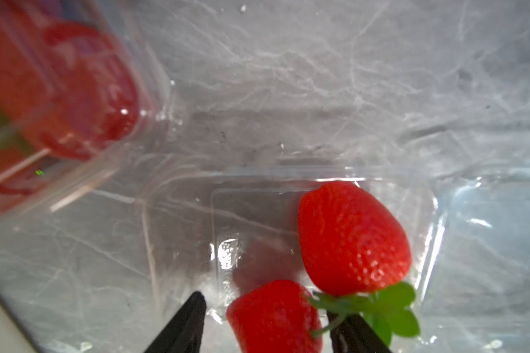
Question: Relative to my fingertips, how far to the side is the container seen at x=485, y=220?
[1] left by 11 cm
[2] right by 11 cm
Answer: 2

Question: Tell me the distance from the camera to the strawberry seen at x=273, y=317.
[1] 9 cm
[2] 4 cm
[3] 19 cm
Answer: 1

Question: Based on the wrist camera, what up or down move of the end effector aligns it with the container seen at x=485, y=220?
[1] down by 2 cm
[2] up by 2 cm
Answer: 2

